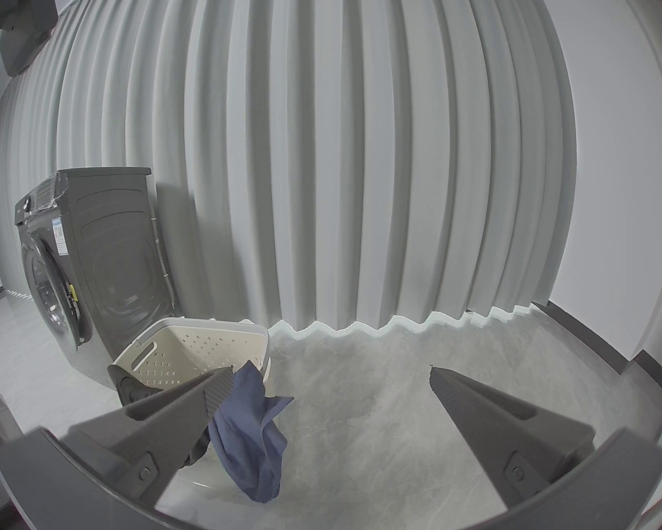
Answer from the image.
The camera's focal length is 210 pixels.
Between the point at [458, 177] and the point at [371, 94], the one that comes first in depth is the point at [371, 94].
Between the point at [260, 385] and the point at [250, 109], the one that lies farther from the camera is the point at [250, 109].
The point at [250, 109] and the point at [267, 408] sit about 976 mm from each other.
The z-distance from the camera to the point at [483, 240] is 941 mm.
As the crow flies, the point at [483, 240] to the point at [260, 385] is 1135 mm.
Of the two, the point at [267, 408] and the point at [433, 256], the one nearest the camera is the point at [267, 408].
